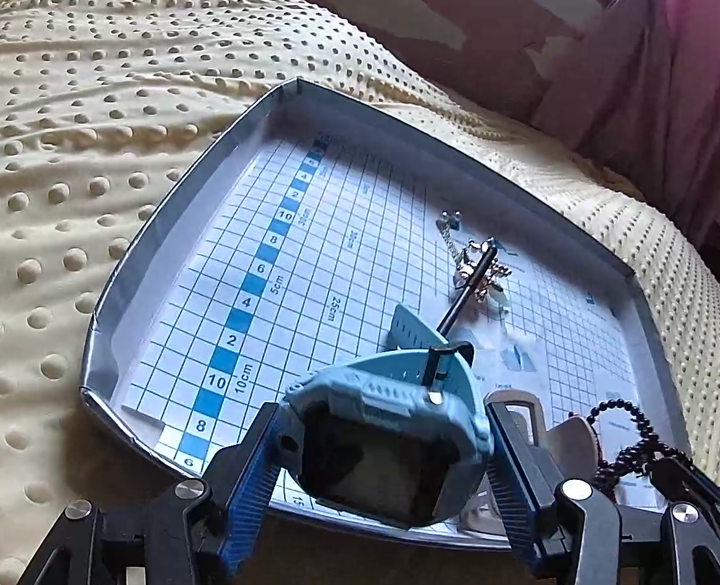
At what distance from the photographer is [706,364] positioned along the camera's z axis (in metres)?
0.323

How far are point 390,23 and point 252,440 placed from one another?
3.356 feet

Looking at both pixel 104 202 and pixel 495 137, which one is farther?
pixel 495 137

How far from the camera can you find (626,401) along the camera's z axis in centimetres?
24.6

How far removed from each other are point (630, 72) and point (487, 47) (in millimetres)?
386

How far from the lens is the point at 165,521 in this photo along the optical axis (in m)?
0.063

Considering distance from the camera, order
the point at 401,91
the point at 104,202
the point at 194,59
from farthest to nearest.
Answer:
the point at 401,91 → the point at 194,59 → the point at 104,202

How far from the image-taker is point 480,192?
287 millimetres

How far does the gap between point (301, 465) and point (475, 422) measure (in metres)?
0.046

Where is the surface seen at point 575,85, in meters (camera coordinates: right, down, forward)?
(0.524, -0.523, 0.786)

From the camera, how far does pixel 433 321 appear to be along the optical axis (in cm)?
20.4

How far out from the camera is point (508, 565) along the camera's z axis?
135mm

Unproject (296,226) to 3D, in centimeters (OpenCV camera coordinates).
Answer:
(-3.3, -3.4, 20.2)

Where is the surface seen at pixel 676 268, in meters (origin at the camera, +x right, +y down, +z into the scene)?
(0.416, -0.038, 0.403)

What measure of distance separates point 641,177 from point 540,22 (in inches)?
19.81

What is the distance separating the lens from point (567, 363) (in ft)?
0.782

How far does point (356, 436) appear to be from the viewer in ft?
0.298

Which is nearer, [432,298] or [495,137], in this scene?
[432,298]

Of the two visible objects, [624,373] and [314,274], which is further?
[624,373]

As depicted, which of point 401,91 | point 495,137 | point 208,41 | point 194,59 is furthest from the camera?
point 495,137

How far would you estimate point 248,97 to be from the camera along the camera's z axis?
0.871 ft

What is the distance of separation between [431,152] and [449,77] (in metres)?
0.778

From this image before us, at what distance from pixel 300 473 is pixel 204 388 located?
0.060 m
